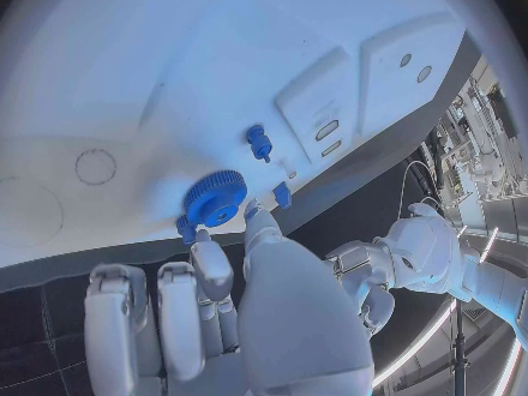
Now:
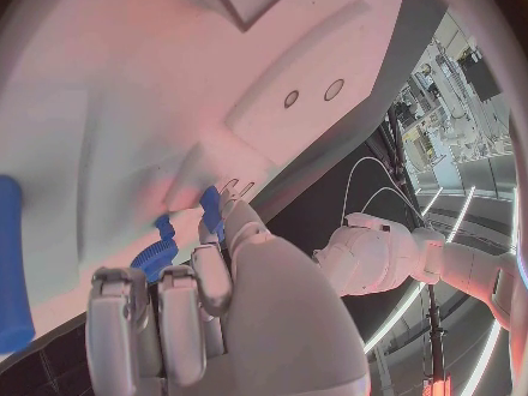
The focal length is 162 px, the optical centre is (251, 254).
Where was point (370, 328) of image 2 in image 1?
[387, 357]
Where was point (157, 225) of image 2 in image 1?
[251, 134]
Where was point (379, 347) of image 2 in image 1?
[389, 382]
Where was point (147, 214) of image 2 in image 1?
[252, 104]
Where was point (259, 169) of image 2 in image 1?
[349, 130]
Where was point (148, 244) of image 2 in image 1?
[223, 165]
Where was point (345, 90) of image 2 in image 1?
[425, 81]
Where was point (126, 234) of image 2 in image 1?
[216, 119]
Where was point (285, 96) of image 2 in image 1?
[402, 54]
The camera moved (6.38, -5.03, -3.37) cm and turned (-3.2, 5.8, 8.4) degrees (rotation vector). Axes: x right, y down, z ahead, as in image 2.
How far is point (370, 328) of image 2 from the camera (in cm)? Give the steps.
Match in image 1: (387, 357)
Lens distortion: too large to triangulate
Depth by eye ≈ 102.8 cm
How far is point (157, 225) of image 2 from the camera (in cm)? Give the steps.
Match in image 1: (251, 134)
Lens distortion: too large to triangulate
Depth by eye ≈ 13.0 cm
